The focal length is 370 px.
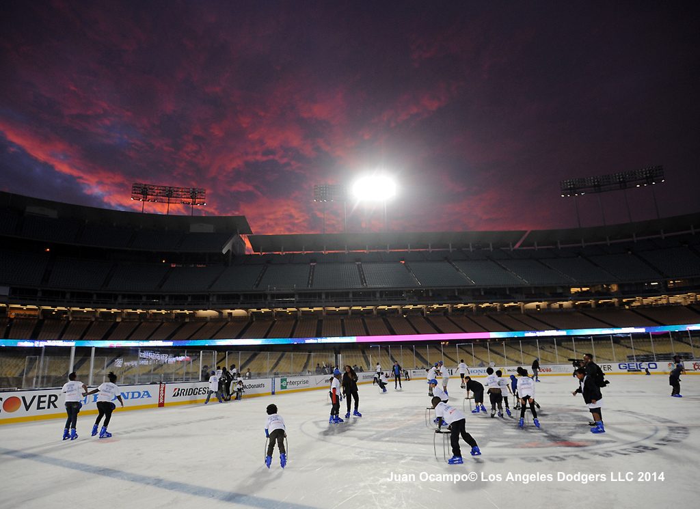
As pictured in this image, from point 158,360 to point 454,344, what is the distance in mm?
35067

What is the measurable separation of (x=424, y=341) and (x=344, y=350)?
10.4 m

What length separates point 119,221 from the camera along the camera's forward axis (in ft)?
195

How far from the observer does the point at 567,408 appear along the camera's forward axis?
1484 centimetres

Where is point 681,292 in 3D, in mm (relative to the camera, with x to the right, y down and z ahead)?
(46588, 5385, 52094)

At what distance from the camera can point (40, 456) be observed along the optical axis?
9.47 m

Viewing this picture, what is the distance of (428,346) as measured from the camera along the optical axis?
4491 centimetres

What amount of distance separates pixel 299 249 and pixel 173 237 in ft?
70.0

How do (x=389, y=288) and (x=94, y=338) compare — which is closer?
(x=94, y=338)

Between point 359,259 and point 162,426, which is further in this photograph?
point 359,259

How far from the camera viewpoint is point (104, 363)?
20.5 metres

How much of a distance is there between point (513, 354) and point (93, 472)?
141 feet

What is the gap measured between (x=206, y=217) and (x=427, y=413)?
5790 cm

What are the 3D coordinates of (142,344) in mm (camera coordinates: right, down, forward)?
(-24247, 10466, 43281)

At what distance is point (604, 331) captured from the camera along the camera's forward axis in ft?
148

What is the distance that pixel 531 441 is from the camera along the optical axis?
30.5 feet

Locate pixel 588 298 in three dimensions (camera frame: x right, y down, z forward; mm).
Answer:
(35119, 6449, 54594)

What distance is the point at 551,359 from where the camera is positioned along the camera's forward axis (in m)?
40.3

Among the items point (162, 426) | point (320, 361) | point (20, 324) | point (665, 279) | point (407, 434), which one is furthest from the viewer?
point (665, 279)

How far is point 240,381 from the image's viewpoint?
82.2 feet

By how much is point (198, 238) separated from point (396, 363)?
4475cm

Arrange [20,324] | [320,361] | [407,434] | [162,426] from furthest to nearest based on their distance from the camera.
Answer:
[20,324] > [320,361] > [162,426] > [407,434]

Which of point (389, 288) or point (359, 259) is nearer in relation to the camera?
point (389, 288)
